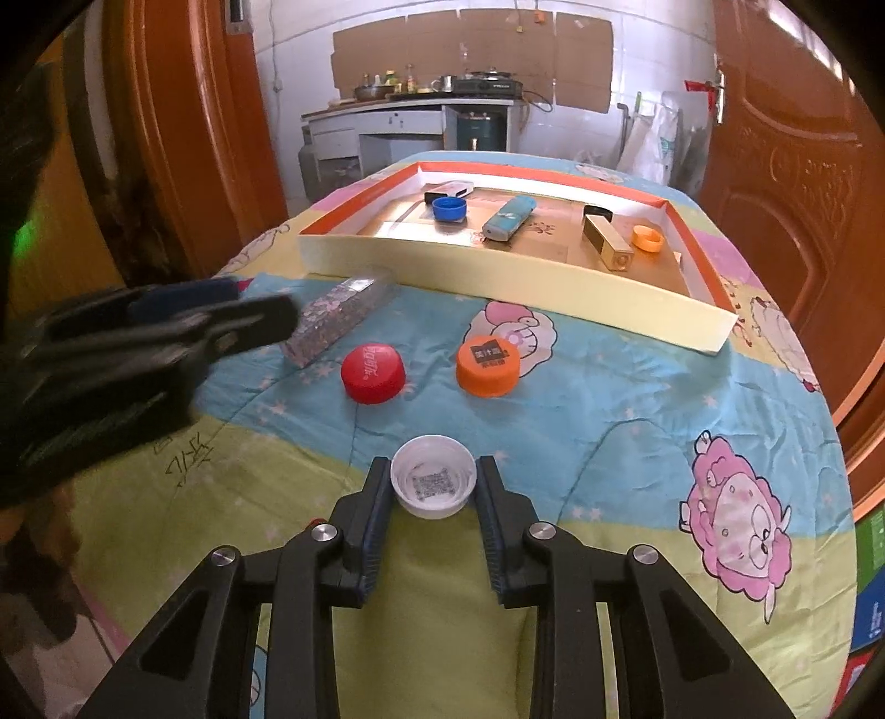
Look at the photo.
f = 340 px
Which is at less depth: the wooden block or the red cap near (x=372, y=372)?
The red cap.
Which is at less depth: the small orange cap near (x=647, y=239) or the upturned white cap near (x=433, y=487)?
The upturned white cap.
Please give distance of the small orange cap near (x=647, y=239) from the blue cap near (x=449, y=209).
7.0 inches.
